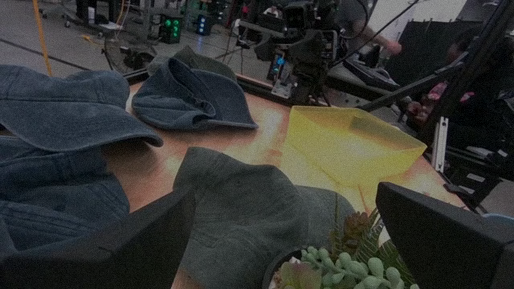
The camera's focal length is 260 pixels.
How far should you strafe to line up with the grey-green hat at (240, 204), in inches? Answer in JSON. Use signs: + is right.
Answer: {"right_in": -1.1}
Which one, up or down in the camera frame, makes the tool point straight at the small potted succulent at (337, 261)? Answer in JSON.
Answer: {"estimate": "down"}
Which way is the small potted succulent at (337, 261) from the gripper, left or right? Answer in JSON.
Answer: {"estimate": "right"}
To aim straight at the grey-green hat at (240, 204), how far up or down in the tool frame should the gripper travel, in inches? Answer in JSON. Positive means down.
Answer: {"down_in": 3.4}
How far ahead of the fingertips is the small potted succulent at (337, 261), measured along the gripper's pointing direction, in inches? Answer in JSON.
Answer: {"estimate_in": 1.1}
